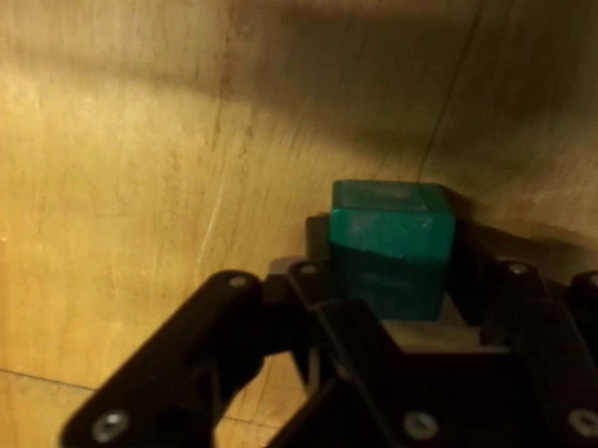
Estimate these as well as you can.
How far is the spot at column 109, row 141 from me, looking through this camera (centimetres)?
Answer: 16.8 cm or so.
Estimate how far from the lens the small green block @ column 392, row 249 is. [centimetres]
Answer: I'd estimate 14.0 cm.
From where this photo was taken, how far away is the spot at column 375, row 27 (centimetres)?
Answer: 14.4 cm or so.
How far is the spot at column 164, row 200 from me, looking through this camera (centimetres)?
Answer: I'd say 17.5 cm.
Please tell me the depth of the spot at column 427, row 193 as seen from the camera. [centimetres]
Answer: It's roughly 15.1 cm from the lens.
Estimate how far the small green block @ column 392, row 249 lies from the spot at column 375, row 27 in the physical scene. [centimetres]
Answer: My estimate is 7.0 cm.
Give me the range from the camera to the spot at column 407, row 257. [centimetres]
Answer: The spot at column 407, row 257 sits about 14.1 cm away.
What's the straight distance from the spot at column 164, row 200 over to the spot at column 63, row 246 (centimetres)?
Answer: That's roughly 5.1 cm.
